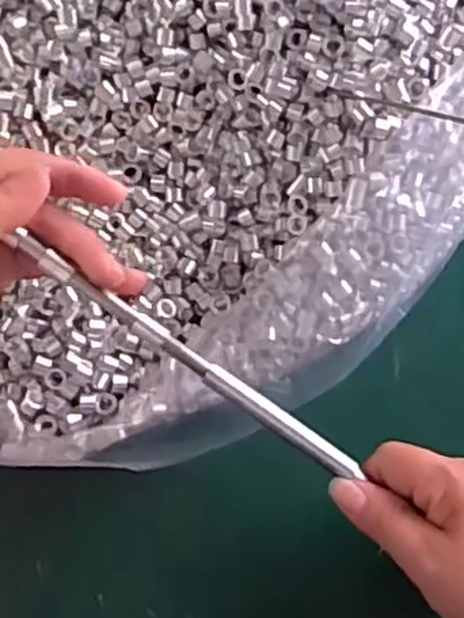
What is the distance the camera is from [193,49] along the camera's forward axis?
0.450 m

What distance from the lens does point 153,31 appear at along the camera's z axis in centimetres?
44.2

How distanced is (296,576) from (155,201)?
0.229m

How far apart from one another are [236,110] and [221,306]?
11.6cm

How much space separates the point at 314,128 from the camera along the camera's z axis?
439mm

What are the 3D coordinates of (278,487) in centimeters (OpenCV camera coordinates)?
(2.7, 10.0, 44.5)

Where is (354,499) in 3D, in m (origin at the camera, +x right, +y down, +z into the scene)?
(0.061, 0.093, 0.383)

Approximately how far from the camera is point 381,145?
0.425 meters

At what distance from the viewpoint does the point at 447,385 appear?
0.468 meters

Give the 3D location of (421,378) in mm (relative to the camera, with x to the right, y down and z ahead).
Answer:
(115, 42, 469)

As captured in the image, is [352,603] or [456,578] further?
[352,603]

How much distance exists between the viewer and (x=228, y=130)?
18.16 inches

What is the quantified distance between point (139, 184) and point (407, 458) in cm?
22.4

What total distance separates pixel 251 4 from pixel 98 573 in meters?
0.326

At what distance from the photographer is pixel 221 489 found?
44.5 centimetres

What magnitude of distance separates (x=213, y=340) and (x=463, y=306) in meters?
0.162

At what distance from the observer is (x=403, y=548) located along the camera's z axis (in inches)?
14.32

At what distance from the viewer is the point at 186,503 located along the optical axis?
17.42 inches

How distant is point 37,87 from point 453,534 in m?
0.325
